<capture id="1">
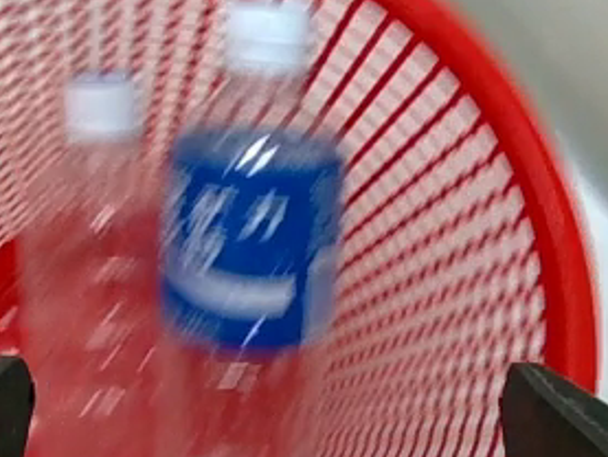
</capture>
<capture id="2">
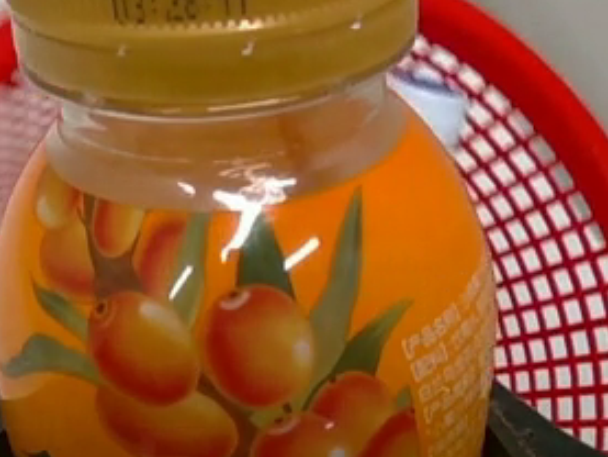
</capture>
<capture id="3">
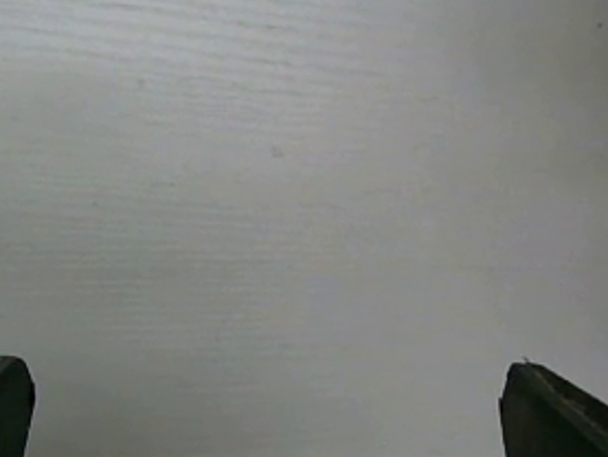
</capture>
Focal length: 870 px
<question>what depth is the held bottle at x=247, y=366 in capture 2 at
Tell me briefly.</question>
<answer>Roughly 8.1cm.</answer>
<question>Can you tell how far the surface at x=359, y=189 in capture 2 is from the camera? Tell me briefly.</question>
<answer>Around 8.6cm.</answer>
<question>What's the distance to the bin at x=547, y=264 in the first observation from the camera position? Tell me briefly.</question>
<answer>About 28.7cm from the camera.</answer>
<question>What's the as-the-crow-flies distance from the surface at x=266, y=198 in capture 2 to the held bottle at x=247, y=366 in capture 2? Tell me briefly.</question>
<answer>~1.6cm</answer>
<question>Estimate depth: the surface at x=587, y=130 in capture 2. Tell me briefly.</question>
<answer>Estimated at 31.2cm.</answer>
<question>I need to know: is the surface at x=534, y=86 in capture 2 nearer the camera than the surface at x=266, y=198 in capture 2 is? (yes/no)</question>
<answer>no</answer>
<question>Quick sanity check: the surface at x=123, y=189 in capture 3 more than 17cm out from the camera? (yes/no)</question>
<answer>yes</answer>
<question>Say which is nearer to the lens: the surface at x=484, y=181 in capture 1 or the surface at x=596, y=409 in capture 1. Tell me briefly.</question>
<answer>The surface at x=596, y=409 in capture 1, it seems.</answer>
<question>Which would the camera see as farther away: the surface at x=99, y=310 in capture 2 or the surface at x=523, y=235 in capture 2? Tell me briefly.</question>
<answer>I'd go with the surface at x=523, y=235 in capture 2.</answer>
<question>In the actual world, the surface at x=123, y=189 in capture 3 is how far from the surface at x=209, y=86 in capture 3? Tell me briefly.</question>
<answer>They're about 4.5cm apart.</answer>
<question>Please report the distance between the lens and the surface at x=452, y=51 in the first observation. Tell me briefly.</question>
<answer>Around 30.5cm.</answer>
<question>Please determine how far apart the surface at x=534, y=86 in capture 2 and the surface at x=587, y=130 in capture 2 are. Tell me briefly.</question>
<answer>Approximately 2.5cm.</answer>
